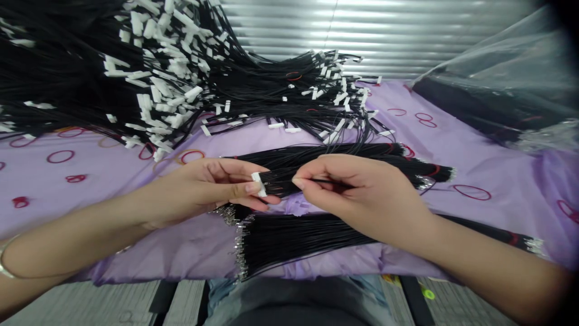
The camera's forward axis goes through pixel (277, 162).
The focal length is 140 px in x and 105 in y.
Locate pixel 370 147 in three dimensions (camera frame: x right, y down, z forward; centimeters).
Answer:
(13.8, -3.0, 21.1)

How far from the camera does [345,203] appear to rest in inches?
4.11

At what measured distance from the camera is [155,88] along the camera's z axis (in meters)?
0.228

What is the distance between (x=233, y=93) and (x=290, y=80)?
142 millimetres

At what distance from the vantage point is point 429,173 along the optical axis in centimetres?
19.8

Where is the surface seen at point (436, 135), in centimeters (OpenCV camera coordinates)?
(31.1, -7.1, 27.9)

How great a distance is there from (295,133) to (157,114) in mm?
255

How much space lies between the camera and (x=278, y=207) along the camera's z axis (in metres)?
0.190

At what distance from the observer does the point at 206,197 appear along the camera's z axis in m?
0.113

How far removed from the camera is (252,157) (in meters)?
0.211

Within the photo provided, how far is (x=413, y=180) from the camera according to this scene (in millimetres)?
202

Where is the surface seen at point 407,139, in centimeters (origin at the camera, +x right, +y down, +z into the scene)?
(25.5, -6.1, 28.1)

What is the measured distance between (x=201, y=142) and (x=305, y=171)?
224mm

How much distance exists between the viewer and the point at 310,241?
0.157 meters

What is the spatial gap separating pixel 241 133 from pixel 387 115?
331 mm

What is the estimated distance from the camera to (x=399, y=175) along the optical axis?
0.294 feet

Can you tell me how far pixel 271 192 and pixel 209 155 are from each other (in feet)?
0.519
